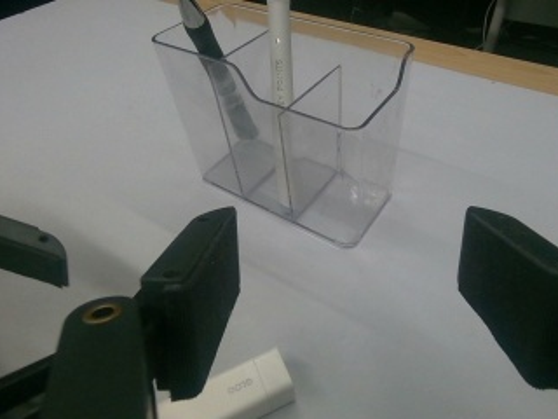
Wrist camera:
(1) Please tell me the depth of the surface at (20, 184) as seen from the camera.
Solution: 29.6 centimeters.
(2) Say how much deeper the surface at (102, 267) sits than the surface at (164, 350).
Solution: 16.5 centimeters.
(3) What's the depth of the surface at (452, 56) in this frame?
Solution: 41.6 centimeters.
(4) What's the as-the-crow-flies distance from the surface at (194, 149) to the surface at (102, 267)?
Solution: 9.2 centimeters.
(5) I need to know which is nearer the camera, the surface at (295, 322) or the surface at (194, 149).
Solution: The surface at (295, 322).
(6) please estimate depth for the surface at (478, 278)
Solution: 8.5 centimeters.
